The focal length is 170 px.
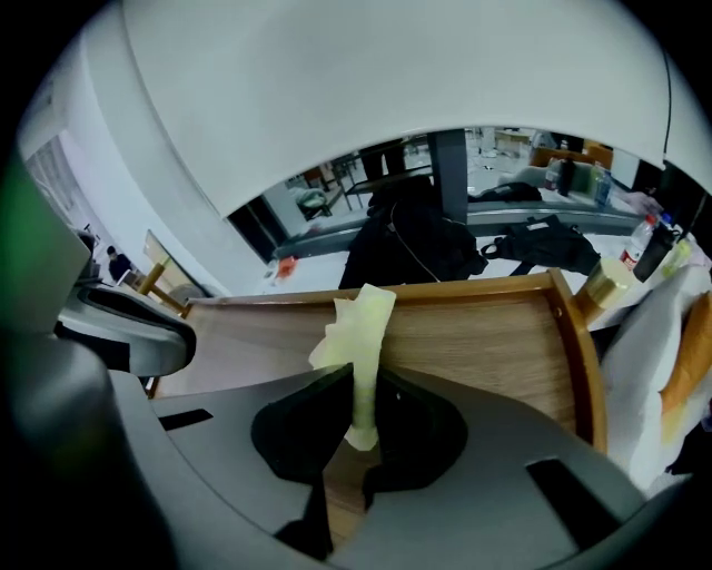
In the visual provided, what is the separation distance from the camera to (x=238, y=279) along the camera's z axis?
708mm

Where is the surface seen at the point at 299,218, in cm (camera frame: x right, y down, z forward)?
(-44.7, -46.0, 110.4)

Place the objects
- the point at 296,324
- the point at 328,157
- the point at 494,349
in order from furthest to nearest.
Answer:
the point at 328,157 → the point at 296,324 → the point at 494,349

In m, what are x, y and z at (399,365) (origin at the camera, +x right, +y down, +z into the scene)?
(0.024, 0.054, 0.105)

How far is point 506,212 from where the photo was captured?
0.482 metres

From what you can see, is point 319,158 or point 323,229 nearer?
point 319,158

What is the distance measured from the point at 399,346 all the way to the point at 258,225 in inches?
37.95

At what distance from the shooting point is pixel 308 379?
0.082 meters

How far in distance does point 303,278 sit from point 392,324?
640mm

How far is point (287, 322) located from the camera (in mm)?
166

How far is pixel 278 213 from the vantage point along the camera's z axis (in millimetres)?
916

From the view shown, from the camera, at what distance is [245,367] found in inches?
5.92

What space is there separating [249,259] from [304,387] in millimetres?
907

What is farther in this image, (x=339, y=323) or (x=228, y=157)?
(x=228, y=157)

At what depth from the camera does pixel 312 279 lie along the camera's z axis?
2.201 feet

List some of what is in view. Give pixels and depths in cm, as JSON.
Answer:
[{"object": "pale yellow cloth", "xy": [356, 328], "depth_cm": 12.2}]

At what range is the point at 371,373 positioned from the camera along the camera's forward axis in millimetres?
94

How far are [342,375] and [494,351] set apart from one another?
96 mm
